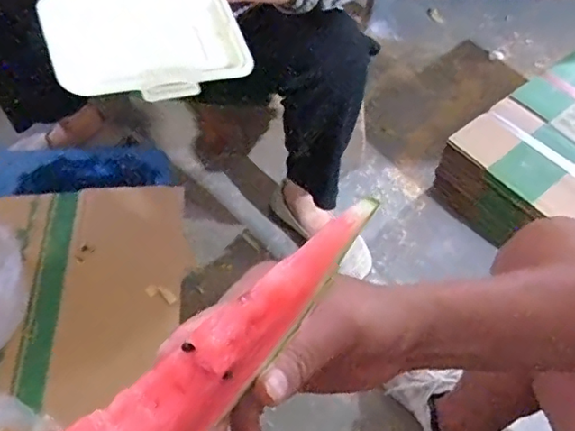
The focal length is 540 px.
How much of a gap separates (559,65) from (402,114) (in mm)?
346

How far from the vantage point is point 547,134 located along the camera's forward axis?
96.1 cm

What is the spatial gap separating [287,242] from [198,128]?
27.6 centimetres

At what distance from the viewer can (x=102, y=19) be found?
1.505 feet

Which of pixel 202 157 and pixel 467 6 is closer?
pixel 202 157

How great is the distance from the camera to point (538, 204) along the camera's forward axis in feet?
2.912

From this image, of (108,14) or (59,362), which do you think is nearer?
(108,14)

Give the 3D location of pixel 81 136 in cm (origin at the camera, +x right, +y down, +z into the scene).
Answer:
(-37.7, -14.6, 102.0)

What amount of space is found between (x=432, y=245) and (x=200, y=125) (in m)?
0.498

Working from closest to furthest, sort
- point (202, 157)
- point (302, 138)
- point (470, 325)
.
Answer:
point (470, 325)
point (302, 138)
point (202, 157)

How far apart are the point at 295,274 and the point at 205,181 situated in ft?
2.872

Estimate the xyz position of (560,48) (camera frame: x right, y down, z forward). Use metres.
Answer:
(0.788, -0.483, 1.502)

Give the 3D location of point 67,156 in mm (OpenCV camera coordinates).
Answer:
(-353, -96, 895)

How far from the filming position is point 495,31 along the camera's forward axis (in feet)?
4.495

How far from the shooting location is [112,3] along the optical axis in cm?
47.3

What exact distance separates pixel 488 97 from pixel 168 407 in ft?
4.299

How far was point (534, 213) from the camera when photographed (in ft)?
3.047

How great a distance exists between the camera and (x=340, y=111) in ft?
2.593

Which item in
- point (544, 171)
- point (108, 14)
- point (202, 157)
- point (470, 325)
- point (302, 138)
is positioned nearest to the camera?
point (470, 325)

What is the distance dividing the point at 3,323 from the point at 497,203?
80.6 cm

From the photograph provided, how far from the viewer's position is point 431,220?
106.5 centimetres

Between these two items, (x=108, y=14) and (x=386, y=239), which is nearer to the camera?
(x=108, y=14)

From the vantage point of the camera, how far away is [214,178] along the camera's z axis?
3.439ft
